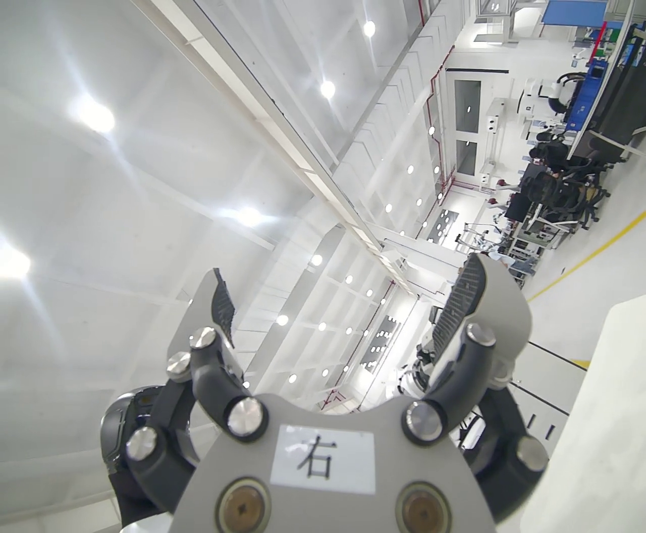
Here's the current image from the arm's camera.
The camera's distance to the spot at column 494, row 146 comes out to 7.35 meters.
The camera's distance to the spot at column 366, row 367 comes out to 7.15 meters.
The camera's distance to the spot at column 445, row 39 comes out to 6.04 meters.
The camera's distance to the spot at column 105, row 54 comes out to 2.69 meters.
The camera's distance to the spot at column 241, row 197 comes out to 4.65 meters.
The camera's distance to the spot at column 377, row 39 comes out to 5.53 meters.
